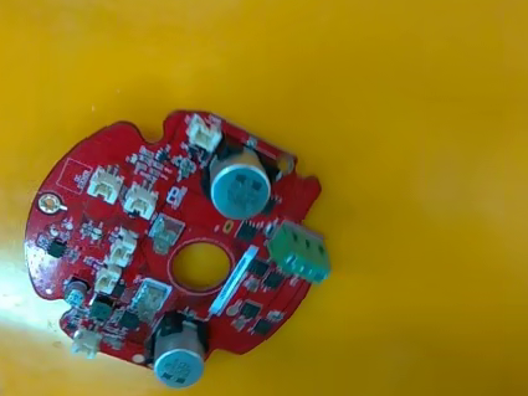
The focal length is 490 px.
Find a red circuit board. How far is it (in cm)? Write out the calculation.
Location: (87, 231)
Edge pixels: (27, 221), (266, 248)
Span in the image = sqrt((266 - 27)^2 + (248 - 221)^2) = 241 px
True span: about 7.4 cm
Distance from the camera = focal length * true span / span in the image = 490 * 7.4 / 241 = 15.0 cm
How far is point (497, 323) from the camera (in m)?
0.168
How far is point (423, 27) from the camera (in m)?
0.136
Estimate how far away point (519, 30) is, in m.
0.136
